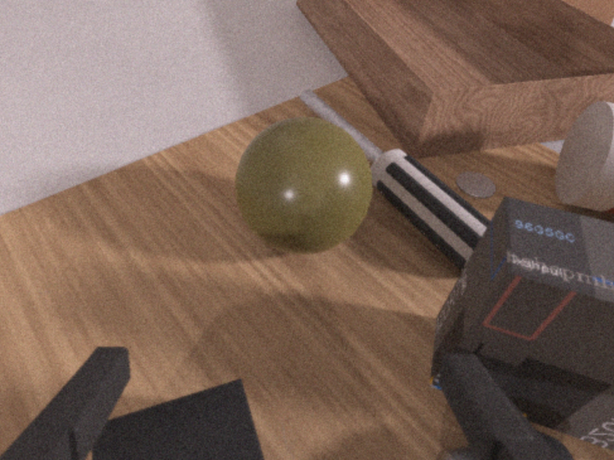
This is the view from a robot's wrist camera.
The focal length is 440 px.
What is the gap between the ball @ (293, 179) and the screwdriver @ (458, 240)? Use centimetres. 1.9
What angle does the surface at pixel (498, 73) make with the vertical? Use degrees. 90
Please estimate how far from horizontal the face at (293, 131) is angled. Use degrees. 12
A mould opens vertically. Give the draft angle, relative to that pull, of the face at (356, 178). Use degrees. 38
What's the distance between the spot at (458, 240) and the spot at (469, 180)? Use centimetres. 6.4
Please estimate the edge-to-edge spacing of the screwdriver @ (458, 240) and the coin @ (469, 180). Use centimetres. 2.4
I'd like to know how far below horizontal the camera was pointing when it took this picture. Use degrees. 47
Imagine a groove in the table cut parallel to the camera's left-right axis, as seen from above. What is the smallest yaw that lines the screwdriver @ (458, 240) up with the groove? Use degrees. 58
